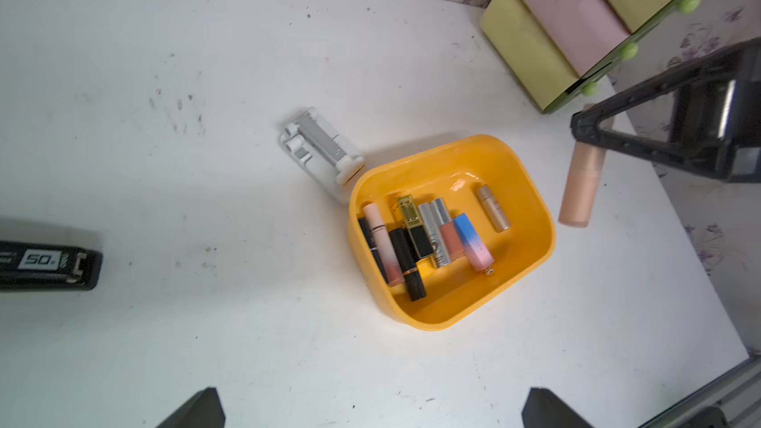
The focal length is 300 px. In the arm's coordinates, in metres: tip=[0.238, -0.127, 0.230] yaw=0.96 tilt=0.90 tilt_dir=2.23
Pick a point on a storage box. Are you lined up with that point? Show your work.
Storage box: at (444, 172)
Where the gripper would land, going straight down: (305, 377)
Offset right in the picture ≈ 0.162 m
Offset up in the picture ≈ 0.236 m
Picture right, in the arm's axes = (cos(yaw), sin(yaw)) = (cos(0.96), sin(0.96)) = (0.574, 0.819)
Picture up, in the arm's axes = (-sin(yaw), cos(yaw)) = (-0.819, 0.574)
Move = offset right × picture right + offset up × picture up = 0.162 × (0.574, 0.819) + 0.236 × (-0.819, 0.574) = (-0.100, 0.268) m
New position = tip + move = (0.238, -0.127) + (-0.100, 0.268) = (0.138, 0.141) m
Length of the move = √((-0.100)² + 0.268²) = 0.286 m
Lined up (within 0.02 m)? 0.286 ≥ 0.02, so no
